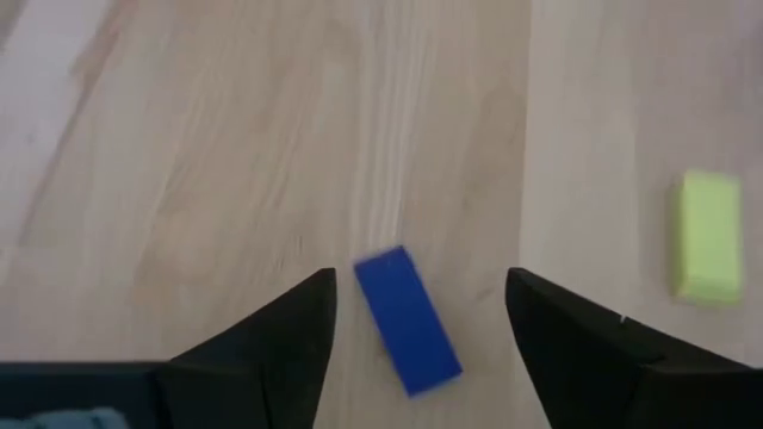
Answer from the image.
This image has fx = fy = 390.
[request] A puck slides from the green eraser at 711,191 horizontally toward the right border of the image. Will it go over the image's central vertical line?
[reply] no
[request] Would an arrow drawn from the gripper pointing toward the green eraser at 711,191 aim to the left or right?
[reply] right
